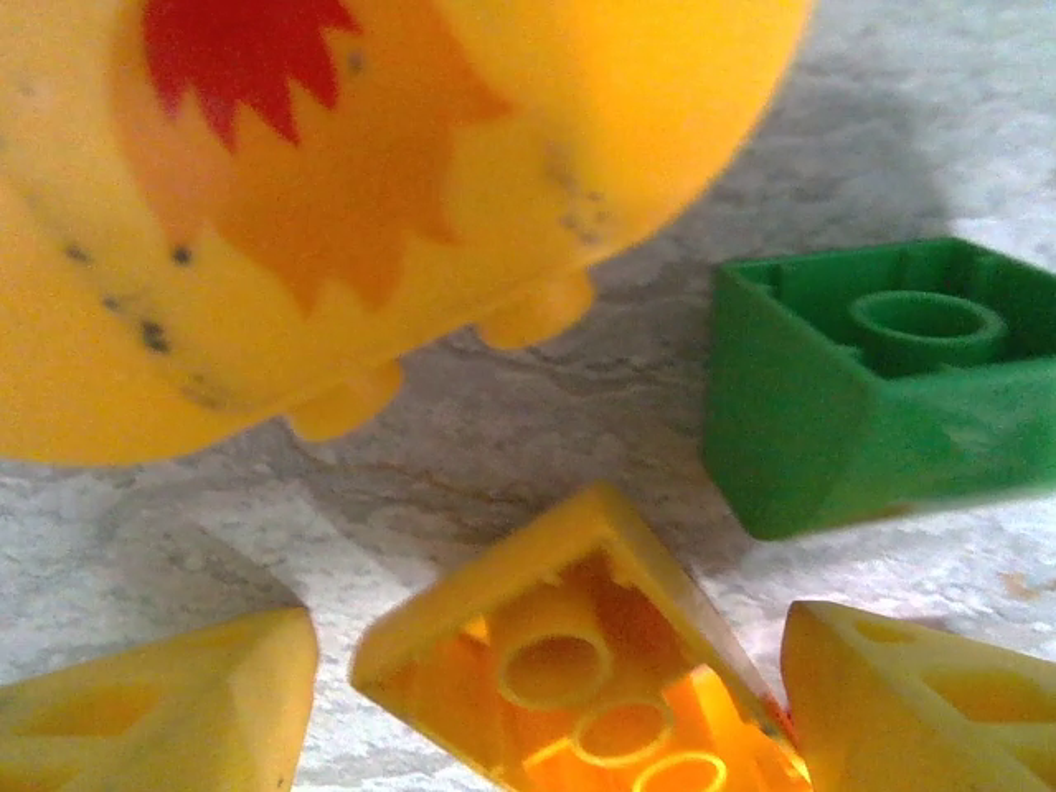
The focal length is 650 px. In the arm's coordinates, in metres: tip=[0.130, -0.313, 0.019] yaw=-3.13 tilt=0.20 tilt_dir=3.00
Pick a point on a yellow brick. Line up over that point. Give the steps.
Yellow brick: pixel (563, 693)
Spot straight below the gripper: (545, 640)
Offset right in the image ≈ -0.001 m
Offset up in the image ≈ 0.010 m, ignoring height (the point only appears below the landing spot because of the viewpoint)
Image right, in the arm's axes = (cos(yaw), sin(yaw)) = (cos(-3.13), sin(-3.13)) = (-1.000, -0.012)
Image up, in the arm's axes = (-sin(yaw), cos(yaw)) = (0.012, -1.000)
Move = offset right × image right + offset up × image up = -0.001 × (-1.000, -0.012) + 0.010 × (0.012, -1.000) = (0.001, -0.010) m
Goal = tip + move = (0.130, -0.313) + (0.001, -0.010) = (0.131, -0.323) m
Distance to move = √(0.001² + (-0.010)²) = 0.010 m
Lined up already (within 0.02 m)? 0.010 < 0.02, so yes
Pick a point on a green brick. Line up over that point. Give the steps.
Green brick: pixel (860, 381)
Spot straight below the gripper: (545, 640)
Offset right in the image ≈ 0.022 m
Offset up in the image ≈ 0.052 m
Image right, in the arm's axes = (cos(yaw), sin(yaw)) = (cos(-3.13), sin(-3.13)) = (-1.000, -0.012)
Image up, in the arm's axes = (-sin(yaw), cos(yaw)) = (0.012, -1.000)
Move = offset right × image right + offset up × image up = 0.022 × (-1.000, -0.012) + 0.052 × (0.012, -1.000) = (-0.021, -0.052) m
Goal = tip + move = (0.130, -0.313) + (-0.021, -0.052) = (0.109, -0.365) m
Distance to move = √((-0.021)² + (-0.052)²) = 0.056 m
Lined up already (within 0.02 m)? 0.056 ≥ 0.02, so no
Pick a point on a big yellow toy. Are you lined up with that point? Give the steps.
Big yellow toy: pixel (330, 198)
Spot straight below the gripper: (545, 640)
Offset right in the image ≈ -0.016 m
Offset up in the image ≈ 0.068 m
Image right, in the arm's axes = (cos(yaw), sin(yaw)) = (cos(-3.13), sin(-3.13)) = (-1.000, -0.012)
Image up, in the arm's axes = (-sin(yaw), cos(yaw)) = (0.012, -1.000)
Move = offset right × image right + offset up × image up = -0.016 × (-1.000, -0.012) + 0.068 × (0.012, -1.000) = (0.017, -0.068) m
Goal = tip + move = (0.130, -0.313) + (0.017, -0.068) = (0.147, -0.381) m
Distance to move = √(0.017² + (-0.068)²) = 0.070 m
Lined up (within 0.02 m)? 0.070 ≥ 0.02, so no
